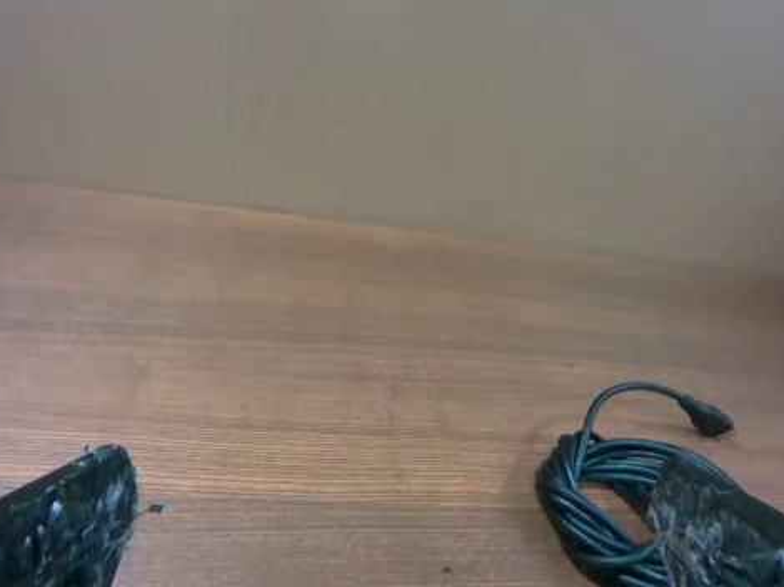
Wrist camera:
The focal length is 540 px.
the coil at (601,489) left/right of gripper	right
the coil at (601,489) camera depth (cm)	34
Tool tip up/down in camera frame to the coil at (601,489)	down
